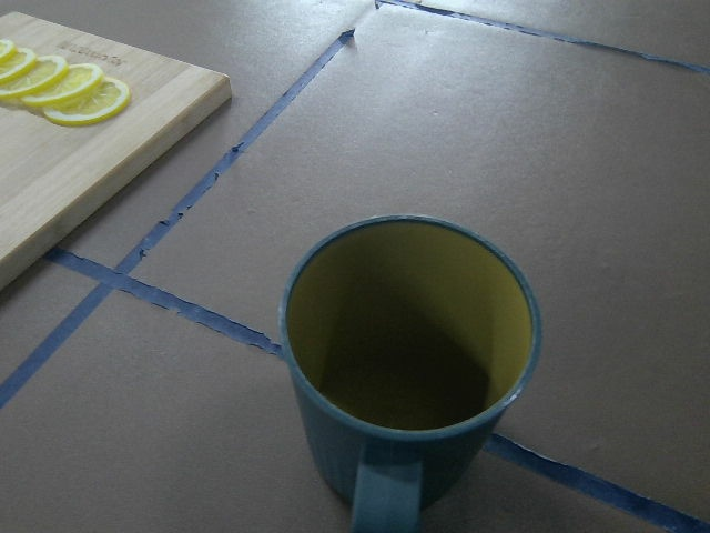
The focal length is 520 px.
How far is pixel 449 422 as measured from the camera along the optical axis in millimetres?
232

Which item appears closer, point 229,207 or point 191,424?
point 191,424

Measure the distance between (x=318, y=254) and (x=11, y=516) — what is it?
0.560ft

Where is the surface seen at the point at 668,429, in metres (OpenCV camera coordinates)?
(0.145, 0.074, 0.238)

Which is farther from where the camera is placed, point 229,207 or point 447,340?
point 229,207

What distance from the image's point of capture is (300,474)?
0.732 ft

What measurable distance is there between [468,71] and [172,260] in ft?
0.948

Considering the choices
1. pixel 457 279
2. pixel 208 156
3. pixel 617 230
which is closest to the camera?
pixel 457 279

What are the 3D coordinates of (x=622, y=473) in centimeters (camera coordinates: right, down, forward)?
(11.7, 8.9, 22.5)

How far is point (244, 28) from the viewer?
1.555 ft

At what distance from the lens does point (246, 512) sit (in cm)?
21.4

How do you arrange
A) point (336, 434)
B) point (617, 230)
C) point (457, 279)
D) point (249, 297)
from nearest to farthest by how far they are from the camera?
1. point (336, 434)
2. point (457, 279)
3. point (249, 297)
4. point (617, 230)

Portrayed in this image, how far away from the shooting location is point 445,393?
23.6cm

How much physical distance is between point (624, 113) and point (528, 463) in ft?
0.971

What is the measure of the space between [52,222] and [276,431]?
183 millimetres

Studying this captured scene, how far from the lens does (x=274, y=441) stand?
0.233 m

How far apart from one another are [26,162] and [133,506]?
0.770 feet

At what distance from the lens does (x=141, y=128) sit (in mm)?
353

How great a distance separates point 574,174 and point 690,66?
0.198 metres

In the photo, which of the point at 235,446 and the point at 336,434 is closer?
the point at 336,434

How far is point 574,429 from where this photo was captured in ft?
0.778

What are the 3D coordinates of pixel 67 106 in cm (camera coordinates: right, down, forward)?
(-20.2, -11.5, 36.1)

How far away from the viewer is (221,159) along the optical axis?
14.02 inches
